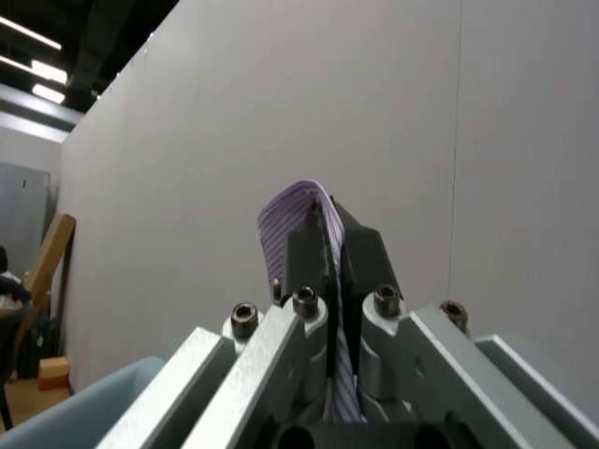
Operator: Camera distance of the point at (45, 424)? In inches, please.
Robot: Close to 43.7 inches.
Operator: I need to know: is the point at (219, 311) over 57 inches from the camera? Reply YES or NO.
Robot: NO.
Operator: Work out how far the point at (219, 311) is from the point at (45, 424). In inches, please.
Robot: It comes to 28.1 inches.
